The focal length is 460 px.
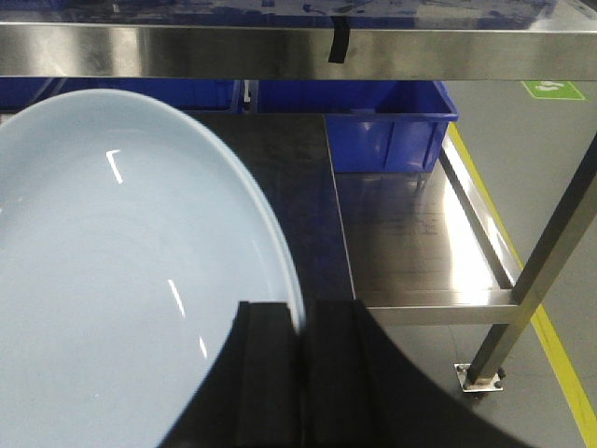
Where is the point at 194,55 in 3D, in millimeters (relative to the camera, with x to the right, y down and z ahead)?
(-116, -172, 516)

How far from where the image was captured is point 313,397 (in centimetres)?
8.2

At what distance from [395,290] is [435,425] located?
87.9 centimetres

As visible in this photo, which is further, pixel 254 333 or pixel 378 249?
pixel 378 249

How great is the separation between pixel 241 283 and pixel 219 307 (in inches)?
0.51

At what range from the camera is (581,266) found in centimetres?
153.8

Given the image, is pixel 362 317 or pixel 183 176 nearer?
pixel 362 317

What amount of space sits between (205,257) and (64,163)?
6.4cm

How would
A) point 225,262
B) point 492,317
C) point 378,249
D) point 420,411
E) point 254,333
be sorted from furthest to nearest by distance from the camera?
point 378,249 > point 492,317 > point 225,262 > point 254,333 > point 420,411

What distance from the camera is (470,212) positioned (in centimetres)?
109.4

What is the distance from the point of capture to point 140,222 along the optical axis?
17.0 centimetres

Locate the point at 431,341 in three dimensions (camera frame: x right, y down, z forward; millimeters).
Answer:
(359, 354, 1280)

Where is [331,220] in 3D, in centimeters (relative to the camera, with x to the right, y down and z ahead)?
(2.9, 0.9, 42.7)

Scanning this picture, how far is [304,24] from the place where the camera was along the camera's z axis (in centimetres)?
51.5

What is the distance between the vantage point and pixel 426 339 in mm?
1286

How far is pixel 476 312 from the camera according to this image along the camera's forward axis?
2.954 ft

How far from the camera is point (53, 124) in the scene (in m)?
0.162

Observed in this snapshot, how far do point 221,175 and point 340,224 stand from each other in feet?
0.922

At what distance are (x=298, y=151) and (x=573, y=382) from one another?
1.129 m

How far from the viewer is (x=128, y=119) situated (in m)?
0.158

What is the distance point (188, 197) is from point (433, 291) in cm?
83.3

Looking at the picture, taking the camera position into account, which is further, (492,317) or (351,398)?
(492,317)

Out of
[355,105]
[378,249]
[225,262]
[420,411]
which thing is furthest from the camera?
[355,105]
